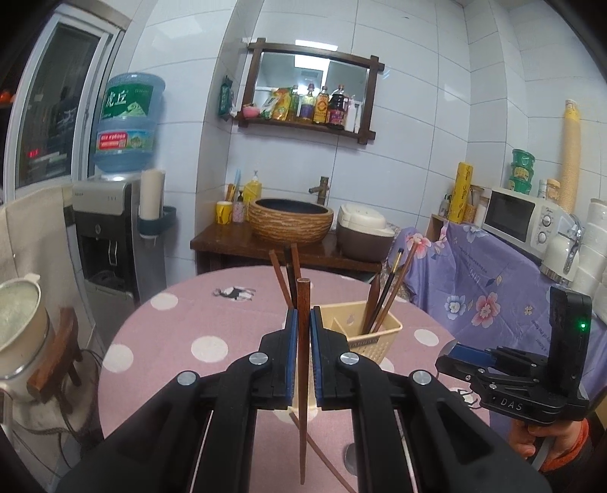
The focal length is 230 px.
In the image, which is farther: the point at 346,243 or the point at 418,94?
the point at 418,94

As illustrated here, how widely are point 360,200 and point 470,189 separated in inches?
27.12

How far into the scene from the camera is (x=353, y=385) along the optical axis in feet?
0.21

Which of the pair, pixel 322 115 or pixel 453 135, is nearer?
pixel 322 115

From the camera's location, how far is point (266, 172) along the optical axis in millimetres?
1216

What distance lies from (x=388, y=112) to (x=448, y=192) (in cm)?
64.7

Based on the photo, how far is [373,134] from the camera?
1116 millimetres

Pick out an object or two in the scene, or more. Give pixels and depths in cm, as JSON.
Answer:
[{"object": "dark brown wooden chopstick", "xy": [303, 378], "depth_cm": 12.6}]

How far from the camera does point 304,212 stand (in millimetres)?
1197

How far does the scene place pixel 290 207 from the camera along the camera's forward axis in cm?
120.1

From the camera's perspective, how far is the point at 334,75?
3.353 ft

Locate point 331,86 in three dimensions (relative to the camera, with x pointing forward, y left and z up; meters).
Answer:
(1.049, -0.150, 0.941)

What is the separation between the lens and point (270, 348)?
8.6cm

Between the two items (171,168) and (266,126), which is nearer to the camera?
(171,168)

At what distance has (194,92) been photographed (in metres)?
0.69

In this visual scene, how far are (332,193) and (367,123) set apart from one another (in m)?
0.45

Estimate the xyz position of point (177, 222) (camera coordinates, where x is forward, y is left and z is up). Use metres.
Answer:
(0.891, 0.544, 0.138)

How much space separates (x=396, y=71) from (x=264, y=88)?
79.8cm
